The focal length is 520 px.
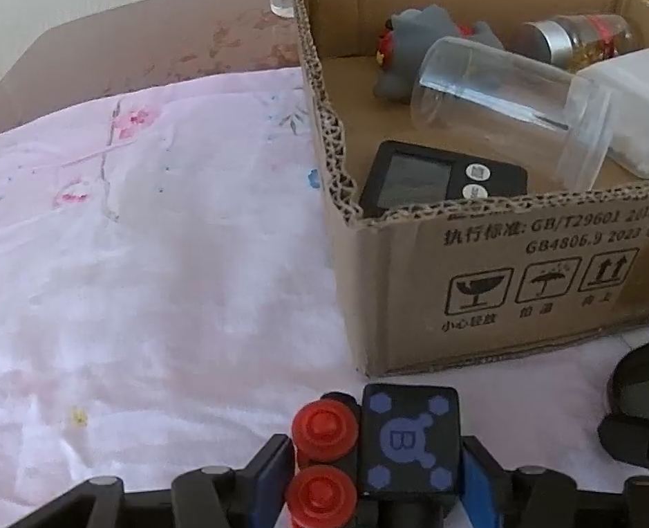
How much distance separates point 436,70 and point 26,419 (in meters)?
0.23

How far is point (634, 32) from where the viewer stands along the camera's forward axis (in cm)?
30.7

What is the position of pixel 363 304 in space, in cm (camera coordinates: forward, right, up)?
(14.7, 1.1, -1.1)

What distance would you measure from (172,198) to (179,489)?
0.19m

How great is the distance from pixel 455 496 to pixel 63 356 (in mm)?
162

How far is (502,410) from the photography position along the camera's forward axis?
6.56 inches

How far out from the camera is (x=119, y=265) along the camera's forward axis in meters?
0.23

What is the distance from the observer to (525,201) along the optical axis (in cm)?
12.7

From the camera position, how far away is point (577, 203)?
127mm

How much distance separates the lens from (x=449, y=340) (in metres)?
0.17

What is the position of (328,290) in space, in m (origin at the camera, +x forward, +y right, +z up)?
(0.208, 0.002, -0.011)

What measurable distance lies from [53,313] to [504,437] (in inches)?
7.67

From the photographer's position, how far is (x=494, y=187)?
0.21 meters

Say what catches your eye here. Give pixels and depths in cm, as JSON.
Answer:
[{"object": "pink floral cloth", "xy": [91, 275], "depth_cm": 22.3}]

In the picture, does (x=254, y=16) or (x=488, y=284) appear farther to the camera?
(x=254, y=16)

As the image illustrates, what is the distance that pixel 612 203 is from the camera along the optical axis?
12.8 centimetres

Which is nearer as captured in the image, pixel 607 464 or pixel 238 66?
pixel 607 464

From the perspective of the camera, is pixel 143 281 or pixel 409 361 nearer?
pixel 409 361
